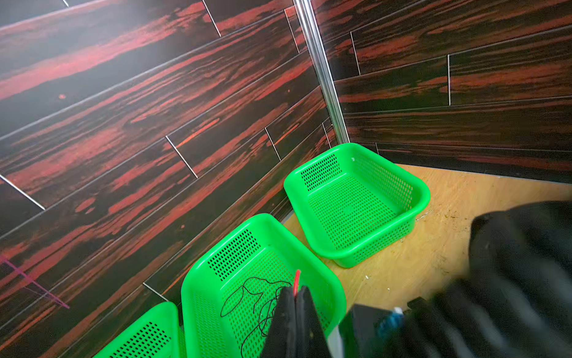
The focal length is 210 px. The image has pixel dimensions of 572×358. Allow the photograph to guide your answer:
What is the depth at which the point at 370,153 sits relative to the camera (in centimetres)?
57.2

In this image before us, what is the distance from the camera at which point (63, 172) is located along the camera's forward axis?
0.381 metres

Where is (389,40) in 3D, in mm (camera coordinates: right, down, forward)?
(261, -324, 509)

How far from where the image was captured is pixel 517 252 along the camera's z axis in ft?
0.346

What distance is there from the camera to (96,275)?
0.433 m

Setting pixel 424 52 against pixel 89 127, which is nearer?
pixel 89 127

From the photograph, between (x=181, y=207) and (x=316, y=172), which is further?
(x=316, y=172)

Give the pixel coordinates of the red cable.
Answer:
(297, 279)

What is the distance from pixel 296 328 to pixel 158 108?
1.640 feet

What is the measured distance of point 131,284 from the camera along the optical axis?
472 mm

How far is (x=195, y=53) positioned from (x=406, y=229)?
0.581 m

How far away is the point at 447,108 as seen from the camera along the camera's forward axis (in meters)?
0.500

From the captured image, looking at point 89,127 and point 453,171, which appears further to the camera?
point 453,171

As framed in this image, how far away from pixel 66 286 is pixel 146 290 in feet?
0.452

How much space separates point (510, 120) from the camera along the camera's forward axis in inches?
16.77

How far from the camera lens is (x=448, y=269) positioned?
36.5 centimetres

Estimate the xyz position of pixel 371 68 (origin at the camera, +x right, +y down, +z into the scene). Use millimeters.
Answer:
(246, -294, 582)

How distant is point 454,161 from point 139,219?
80.7 cm
